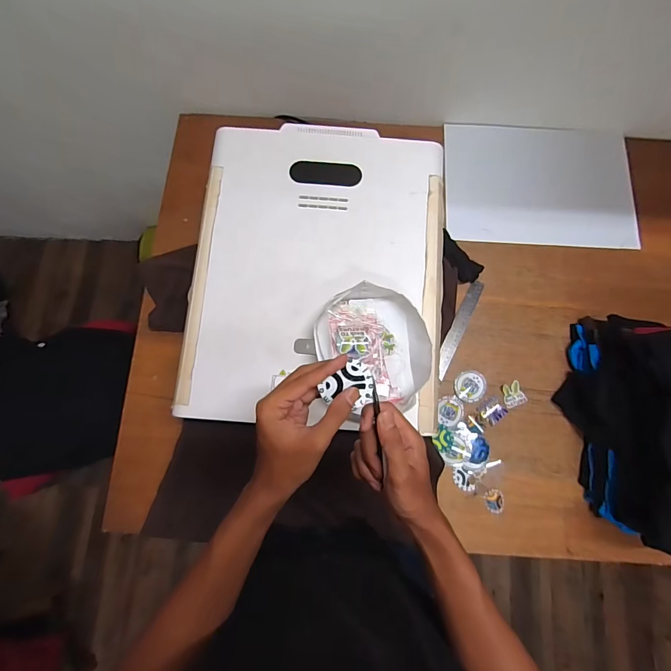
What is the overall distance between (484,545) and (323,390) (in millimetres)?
519

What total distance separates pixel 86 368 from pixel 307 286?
0.79 metres

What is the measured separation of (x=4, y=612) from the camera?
120.3cm

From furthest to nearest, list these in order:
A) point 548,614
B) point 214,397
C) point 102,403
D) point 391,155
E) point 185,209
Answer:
1. point 548,614
2. point 102,403
3. point 185,209
4. point 391,155
5. point 214,397

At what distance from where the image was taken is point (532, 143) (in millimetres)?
841

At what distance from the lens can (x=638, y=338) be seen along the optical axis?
0.61m

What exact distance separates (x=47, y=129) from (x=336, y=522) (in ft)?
5.64

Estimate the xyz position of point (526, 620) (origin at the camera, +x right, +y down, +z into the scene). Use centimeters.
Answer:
(68.7, 102.9, 134.0)

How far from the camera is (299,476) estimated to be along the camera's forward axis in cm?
35.8

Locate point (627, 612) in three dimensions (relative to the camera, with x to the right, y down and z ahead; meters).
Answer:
(1.062, 1.008, 1.350)

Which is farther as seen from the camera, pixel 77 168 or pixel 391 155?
pixel 77 168

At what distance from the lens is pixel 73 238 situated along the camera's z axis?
1.69m

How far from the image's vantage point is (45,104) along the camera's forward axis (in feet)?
4.46

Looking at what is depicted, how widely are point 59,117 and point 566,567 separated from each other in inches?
100.35

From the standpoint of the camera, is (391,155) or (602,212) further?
(602,212)

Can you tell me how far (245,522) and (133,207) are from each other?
1.80 m

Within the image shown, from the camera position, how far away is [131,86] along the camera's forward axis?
1500 mm

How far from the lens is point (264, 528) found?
36.5cm

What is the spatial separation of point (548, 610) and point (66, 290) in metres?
2.31

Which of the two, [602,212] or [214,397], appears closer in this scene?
[214,397]

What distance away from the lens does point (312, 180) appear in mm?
640

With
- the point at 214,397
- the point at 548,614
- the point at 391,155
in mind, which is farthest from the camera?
the point at 548,614

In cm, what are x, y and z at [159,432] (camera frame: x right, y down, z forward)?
(-33.4, 18.5, 70.6)
